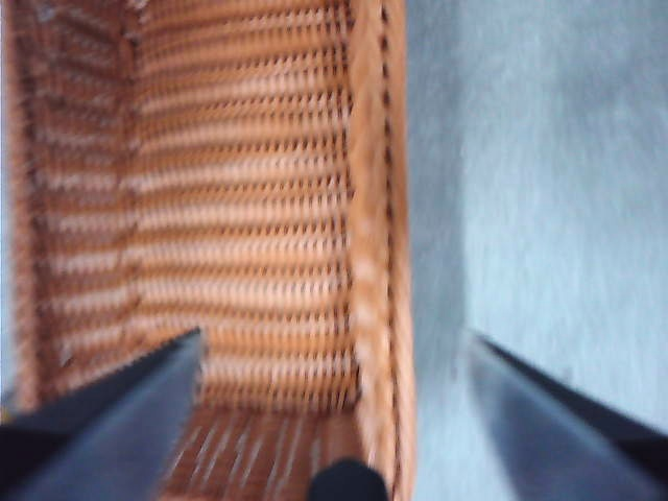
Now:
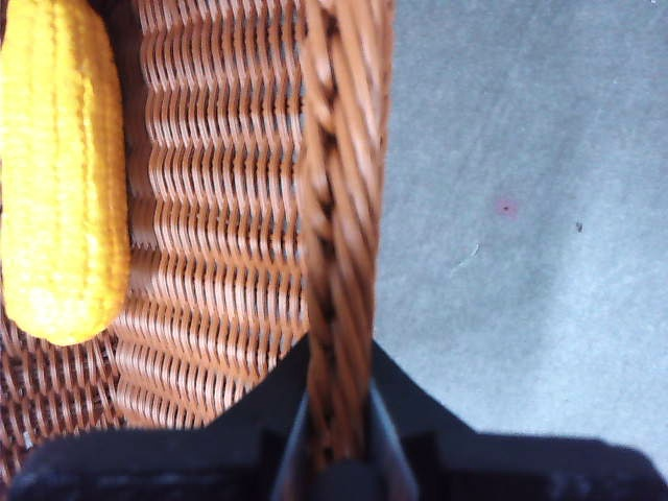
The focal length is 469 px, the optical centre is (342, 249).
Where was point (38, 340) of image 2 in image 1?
out of view
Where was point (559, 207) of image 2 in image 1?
[431, 351]
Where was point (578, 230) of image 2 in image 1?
[454, 371]
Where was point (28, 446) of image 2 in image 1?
out of view
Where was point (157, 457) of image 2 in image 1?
on the gripper
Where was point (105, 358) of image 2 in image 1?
out of view
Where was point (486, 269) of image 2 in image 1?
hidden
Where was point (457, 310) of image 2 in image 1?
hidden
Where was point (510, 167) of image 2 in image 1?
hidden
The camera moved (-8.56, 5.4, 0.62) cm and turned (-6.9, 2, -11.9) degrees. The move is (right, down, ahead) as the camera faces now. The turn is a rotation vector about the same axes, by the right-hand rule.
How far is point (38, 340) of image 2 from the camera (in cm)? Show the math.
In image 1: out of view, so can't triangulate
Depth by eye ≈ 23.0 cm
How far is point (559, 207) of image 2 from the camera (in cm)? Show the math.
In image 1: (431, 351)
Lens distortion: small
With the camera's turn undone = (431, 351) rotated by (6.9, -2, 11.9) degrees = (396, 307)
Shift in x = 396 − 559 = -163 px
Pixels from centre = 396 − 342 = 54 px
Depth = (focal length × move right − pixels from centre × move ahead) / shift = (469 × (-8.56) − 54 × 0.62) / (-163) = (-4014.64 − 33.48) / (-163) = -4048.12 / (-163) = 24.8 cm
